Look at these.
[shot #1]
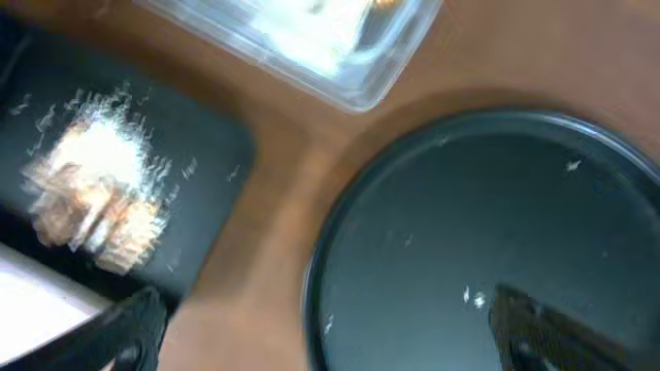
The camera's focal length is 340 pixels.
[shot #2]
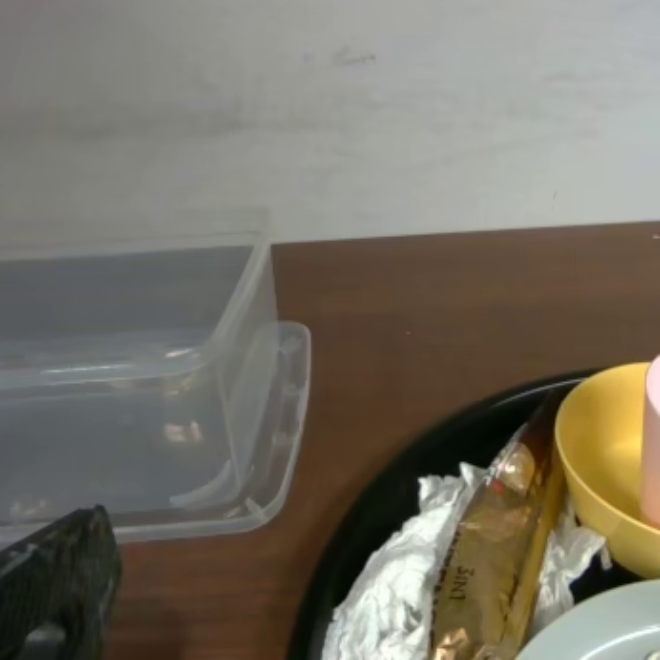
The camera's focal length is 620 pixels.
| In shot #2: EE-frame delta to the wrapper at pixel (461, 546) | right by 1.6 cm; down by 12.8 cm; forward by 12.1 cm |
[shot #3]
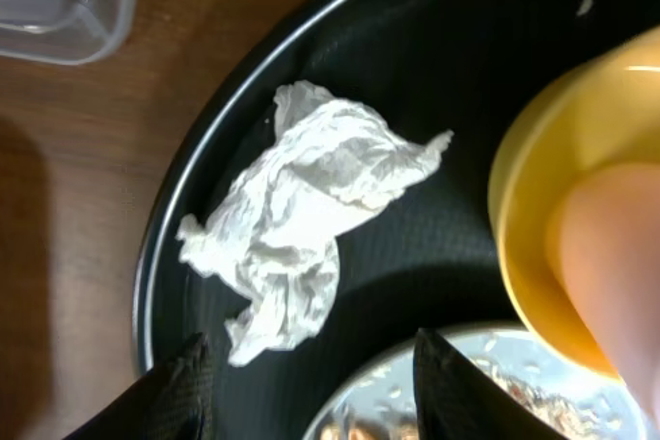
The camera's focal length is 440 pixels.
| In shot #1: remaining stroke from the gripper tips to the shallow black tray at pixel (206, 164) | 22.0 cm |
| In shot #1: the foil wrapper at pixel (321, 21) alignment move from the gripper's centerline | left by 0.8 cm; up by 7.4 cm |
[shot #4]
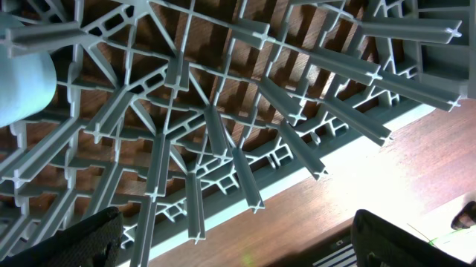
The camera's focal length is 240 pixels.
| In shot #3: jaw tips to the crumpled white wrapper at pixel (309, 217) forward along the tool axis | 6.8 cm |
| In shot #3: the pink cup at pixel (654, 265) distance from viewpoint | 10.9 cm |
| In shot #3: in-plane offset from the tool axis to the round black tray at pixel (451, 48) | right by 5.1 cm; up by 5.1 cm |
